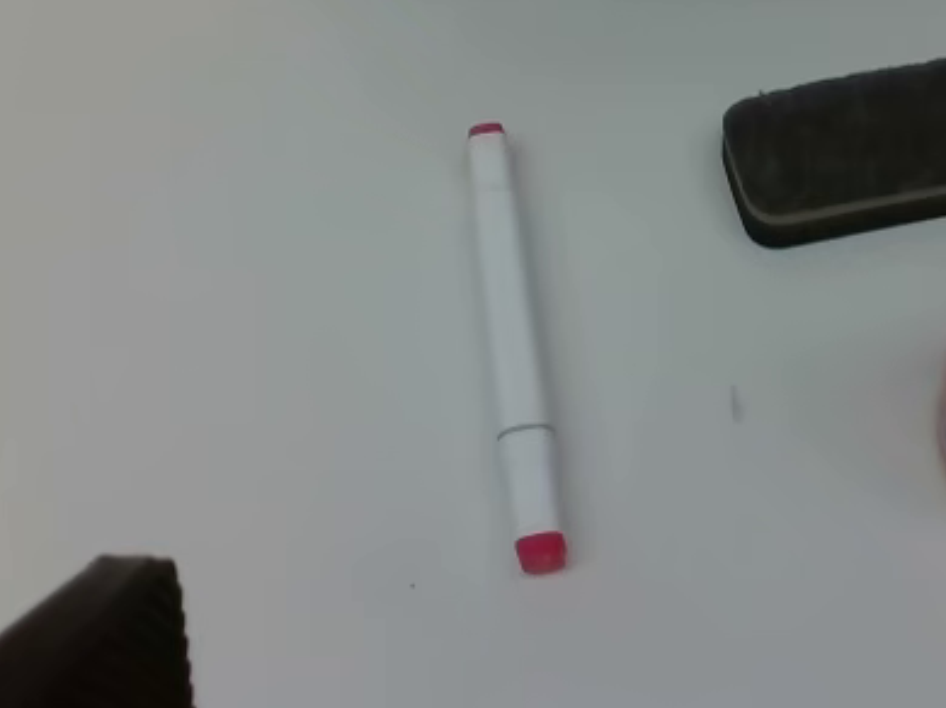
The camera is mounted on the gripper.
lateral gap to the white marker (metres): left 0.031
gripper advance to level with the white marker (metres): 0.268
